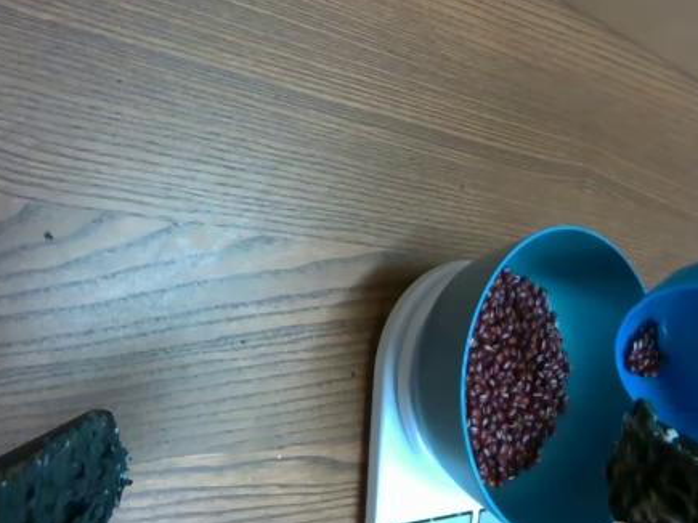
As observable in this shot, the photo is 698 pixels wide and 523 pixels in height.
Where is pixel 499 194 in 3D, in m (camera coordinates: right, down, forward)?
(0.118, -0.052, 0.399)

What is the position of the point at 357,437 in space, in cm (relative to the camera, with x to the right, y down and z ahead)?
(0.5, 10.6, 31.7)

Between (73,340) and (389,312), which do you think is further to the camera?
(389,312)

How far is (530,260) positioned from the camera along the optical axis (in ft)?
1.044

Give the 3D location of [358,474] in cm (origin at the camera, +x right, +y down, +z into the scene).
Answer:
(0.6, 12.8, 31.5)

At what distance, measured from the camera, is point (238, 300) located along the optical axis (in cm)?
28.8

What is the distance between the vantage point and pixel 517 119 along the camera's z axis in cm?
41.8

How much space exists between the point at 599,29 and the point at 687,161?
0.617 ft

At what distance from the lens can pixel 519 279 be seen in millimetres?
321

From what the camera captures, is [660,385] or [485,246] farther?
[485,246]

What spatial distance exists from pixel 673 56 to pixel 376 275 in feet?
1.508

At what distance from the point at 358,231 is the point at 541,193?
0.184 meters

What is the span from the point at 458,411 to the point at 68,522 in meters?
0.176

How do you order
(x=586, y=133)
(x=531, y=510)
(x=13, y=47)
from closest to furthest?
(x=13, y=47)
(x=531, y=510)
(x=586, y=133)

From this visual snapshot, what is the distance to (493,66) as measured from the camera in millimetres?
409

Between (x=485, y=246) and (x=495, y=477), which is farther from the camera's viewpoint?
(x=485, y=246)

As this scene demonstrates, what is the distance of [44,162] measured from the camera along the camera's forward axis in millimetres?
248

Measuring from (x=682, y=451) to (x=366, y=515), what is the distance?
0.846 feet

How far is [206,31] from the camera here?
293 millimetres

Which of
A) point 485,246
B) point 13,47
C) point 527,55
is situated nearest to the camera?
point 13,47

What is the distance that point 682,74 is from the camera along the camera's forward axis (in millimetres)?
568

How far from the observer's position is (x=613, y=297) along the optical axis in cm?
32.0

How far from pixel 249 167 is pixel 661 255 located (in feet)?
1.419
